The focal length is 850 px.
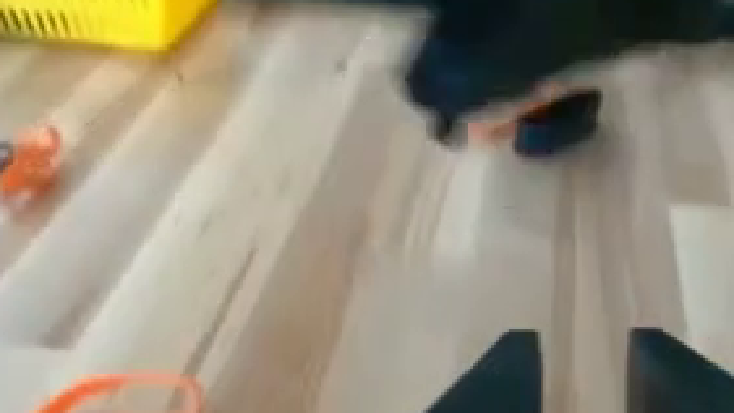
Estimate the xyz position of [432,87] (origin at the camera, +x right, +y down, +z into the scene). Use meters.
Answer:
(0.013, -0.023, 0.162)

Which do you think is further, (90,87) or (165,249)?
(90,87)

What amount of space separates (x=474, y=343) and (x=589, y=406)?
49 mm

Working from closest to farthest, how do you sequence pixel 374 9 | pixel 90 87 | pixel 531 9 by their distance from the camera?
pixel 531 9 → pixel 90 87 → pixel 374 9

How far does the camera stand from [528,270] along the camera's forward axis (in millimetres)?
346

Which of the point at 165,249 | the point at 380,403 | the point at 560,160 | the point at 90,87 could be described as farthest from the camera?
the point at 90,87

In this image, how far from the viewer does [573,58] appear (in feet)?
0.579

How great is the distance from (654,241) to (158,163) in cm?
23.3

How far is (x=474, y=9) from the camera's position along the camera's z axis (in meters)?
0.161

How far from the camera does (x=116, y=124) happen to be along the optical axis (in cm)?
45.0

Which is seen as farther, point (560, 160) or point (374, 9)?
point (374, 9)

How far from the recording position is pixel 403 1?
570 mm

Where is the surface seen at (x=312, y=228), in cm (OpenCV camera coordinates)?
(-2.2, 1.0, 37.4)

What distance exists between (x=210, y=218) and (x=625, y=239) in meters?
0.181

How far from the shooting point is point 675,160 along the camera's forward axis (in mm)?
413

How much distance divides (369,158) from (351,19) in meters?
0.168

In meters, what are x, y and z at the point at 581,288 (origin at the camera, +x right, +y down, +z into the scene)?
(0.087, 0.033, 0.335)

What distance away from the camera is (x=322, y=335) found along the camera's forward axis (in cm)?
31.9

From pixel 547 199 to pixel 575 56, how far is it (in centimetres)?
21.6

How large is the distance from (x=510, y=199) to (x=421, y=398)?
0.127m

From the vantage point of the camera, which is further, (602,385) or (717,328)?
(717,328)

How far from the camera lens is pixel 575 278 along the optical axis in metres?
0.341

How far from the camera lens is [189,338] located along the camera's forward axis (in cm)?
32.1
